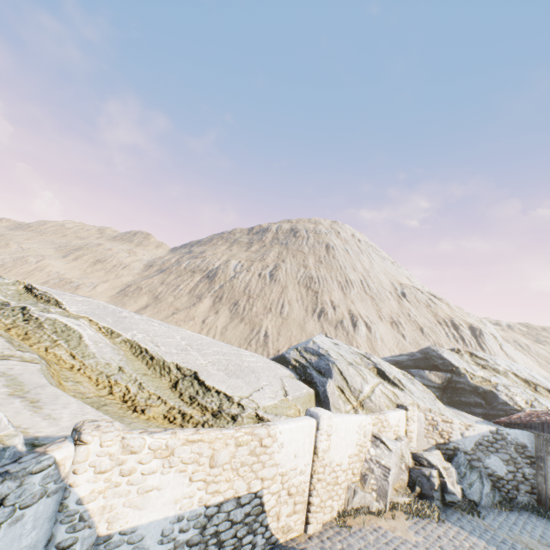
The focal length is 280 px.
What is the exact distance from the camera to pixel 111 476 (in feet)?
16.1

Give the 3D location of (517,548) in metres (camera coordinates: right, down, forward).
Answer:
(7.84, 8.84, 8.88)

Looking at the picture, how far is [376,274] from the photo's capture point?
2746 inches

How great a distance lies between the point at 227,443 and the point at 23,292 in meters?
10.5

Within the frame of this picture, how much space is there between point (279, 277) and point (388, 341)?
81.4ft

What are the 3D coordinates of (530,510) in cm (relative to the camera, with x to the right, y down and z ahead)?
(1066, 983, 1146)

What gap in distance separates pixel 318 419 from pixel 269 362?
238 inches

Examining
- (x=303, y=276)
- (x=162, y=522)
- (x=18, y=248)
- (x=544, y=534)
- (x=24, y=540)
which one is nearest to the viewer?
(x=24, y=540)

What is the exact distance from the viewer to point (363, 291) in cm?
5947

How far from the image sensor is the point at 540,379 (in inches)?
1013

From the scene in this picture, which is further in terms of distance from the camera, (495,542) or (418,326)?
(418,326)

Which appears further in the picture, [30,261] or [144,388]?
[30,261]

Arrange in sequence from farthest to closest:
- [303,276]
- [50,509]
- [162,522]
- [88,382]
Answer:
[303,276] → [88,382] → [162,522] → [50,509]

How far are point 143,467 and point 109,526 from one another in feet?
3.11

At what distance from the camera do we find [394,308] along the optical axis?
185 feet

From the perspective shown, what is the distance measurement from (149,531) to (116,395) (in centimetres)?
462

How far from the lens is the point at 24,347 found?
26.5 ft

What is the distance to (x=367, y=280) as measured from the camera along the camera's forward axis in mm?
63875

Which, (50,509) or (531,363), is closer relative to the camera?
(50,509)

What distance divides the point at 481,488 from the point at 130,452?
14.5m

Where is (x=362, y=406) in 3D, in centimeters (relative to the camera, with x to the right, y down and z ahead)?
(423, 636, 1335)

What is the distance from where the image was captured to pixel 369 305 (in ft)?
182

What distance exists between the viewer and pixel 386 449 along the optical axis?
414 inches
